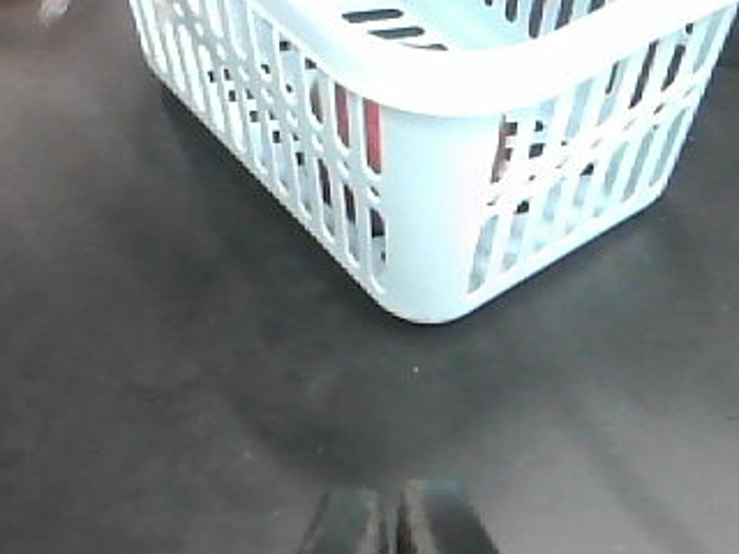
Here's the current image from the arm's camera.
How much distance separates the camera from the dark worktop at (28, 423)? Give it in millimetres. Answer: roughly 422 millimetres
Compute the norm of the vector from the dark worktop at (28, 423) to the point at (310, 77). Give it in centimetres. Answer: roughly 16.4 centimetres
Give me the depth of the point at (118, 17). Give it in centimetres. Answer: roughly 58.7 centimetres
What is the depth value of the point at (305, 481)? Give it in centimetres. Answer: roughly 40.7 centimetres
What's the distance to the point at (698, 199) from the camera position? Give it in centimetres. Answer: roughly 50.4 centimetres
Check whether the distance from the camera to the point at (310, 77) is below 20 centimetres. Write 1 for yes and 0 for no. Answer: 0
